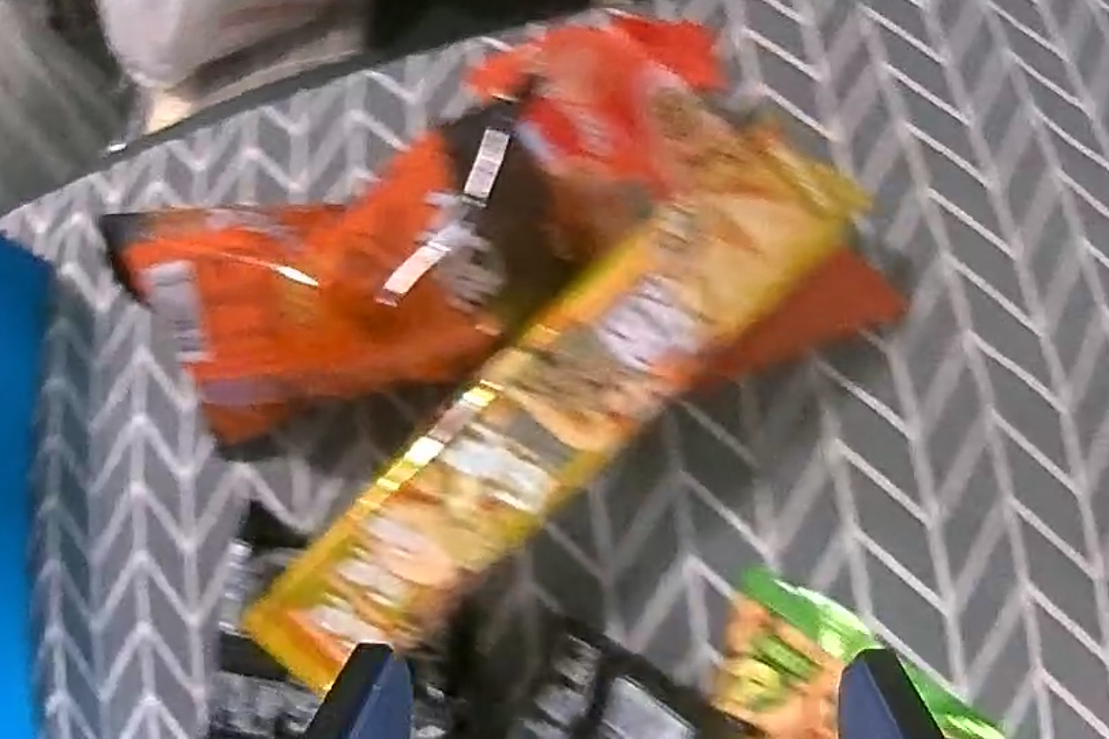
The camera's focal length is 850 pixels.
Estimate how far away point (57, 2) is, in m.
1.109
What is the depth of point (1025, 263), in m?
0.268
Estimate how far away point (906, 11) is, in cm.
29.3
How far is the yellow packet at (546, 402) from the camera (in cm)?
22.9
